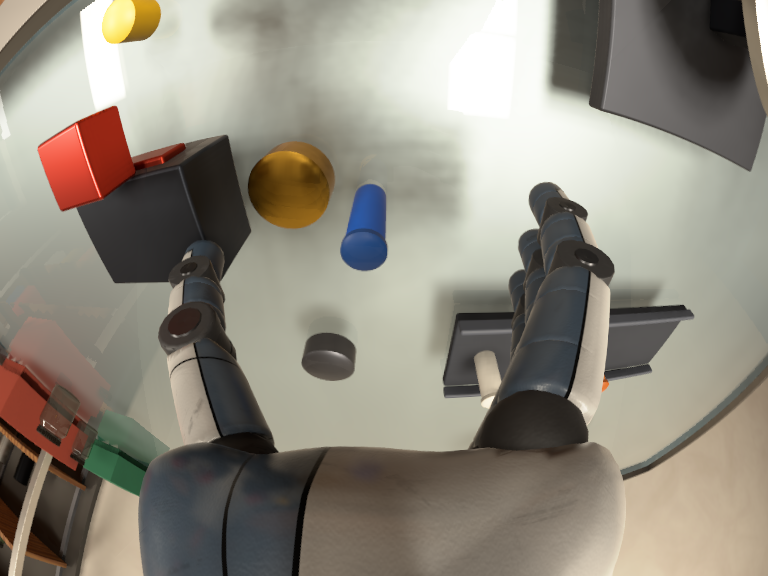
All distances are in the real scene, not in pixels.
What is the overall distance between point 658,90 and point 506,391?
185mm

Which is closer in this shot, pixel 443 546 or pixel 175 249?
pixel 443 546

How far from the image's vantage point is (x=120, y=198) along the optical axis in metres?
0.113

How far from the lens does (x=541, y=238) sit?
0.096 meters

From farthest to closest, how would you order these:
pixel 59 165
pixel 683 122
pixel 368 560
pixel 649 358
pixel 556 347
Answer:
1. pixel 649 358
2. pixel 683 122
3. pixel 59 165
4. pixel 556 347
5. pixel 368 560

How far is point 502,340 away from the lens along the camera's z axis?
0.776 ft

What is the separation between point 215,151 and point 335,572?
0.548 feet

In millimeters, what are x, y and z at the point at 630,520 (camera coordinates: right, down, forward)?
(1034, 975, 767)

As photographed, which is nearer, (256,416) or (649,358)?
(256,416)

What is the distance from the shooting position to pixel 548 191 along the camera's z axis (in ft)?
0.352

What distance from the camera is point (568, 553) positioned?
0.022 m

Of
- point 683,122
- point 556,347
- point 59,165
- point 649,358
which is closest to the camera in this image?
point 556,347

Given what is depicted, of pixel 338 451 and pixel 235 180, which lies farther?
pixel 235 180

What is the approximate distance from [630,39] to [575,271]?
14.3 centimetres

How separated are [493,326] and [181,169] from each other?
21.0 centimetres

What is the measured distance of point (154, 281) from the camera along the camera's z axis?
148 mm

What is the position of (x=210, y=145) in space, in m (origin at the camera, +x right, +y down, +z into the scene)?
(-0.085, -0.070, 0.128)

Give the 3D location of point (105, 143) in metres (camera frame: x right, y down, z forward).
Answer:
(-0.112, -0.058, 0.082)

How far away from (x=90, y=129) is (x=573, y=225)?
0.576 ft

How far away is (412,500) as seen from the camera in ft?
0.091

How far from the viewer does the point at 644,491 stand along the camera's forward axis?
84.4 cm

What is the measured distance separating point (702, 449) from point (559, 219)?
2.014m

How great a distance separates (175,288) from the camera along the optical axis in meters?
0.101
